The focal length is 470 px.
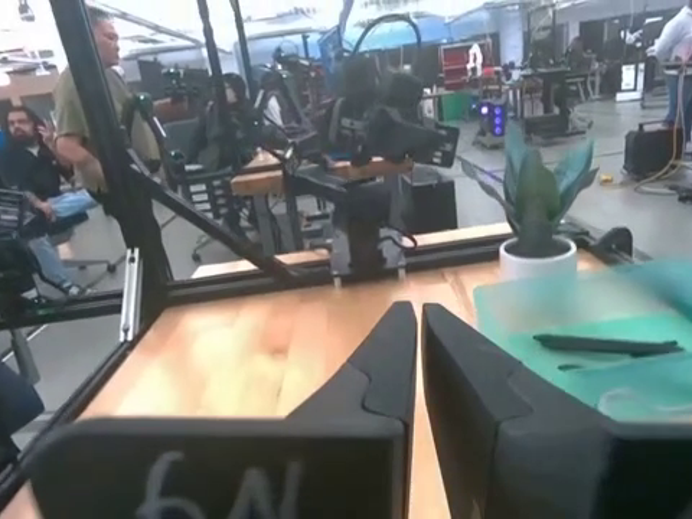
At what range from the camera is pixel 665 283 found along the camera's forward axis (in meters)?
0.536

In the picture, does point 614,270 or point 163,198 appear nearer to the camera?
point 614,270

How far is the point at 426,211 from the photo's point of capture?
260.3 centimetres

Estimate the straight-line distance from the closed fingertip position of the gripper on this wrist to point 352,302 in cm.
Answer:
59.0

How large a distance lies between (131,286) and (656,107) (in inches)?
196.86

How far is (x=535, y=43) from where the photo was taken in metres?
4.508

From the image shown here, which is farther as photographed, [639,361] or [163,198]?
[163,198]

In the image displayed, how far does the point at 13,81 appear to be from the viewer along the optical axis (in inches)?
143.48

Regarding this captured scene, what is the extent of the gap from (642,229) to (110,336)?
130.50 inches

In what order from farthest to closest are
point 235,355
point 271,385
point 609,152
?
point 609,152, point 235,355, point 271,385

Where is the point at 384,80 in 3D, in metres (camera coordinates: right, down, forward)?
(0.050, -0.234, 0.609)

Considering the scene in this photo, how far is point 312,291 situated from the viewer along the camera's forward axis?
75.6 cm

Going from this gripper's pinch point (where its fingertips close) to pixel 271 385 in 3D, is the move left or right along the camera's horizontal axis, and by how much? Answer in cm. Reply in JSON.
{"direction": "left", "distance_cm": 9.8}

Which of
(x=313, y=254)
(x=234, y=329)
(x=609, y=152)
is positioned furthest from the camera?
(x=609, y=152)

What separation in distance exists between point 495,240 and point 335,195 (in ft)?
0.935

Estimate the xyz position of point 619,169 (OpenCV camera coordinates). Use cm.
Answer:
(248.3, -81.9, 412.5)

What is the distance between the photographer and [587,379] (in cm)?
37.0

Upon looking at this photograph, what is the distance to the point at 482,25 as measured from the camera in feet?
14.710

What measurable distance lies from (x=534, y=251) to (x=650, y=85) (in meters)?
4.871

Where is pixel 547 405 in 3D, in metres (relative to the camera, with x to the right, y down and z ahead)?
(0.028, 0.020, 0.063)

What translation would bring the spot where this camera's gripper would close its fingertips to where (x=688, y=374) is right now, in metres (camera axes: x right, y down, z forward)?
(0.268, 0.076, 0.264)

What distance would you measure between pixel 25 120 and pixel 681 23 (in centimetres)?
512.7

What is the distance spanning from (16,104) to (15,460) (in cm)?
413.2

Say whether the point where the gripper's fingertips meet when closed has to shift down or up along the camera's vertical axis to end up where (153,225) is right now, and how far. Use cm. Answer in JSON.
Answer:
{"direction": "up", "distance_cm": 7.3}

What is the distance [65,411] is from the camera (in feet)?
1.768

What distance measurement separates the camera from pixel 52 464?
36mm

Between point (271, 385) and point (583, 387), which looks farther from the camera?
point (271, 385)
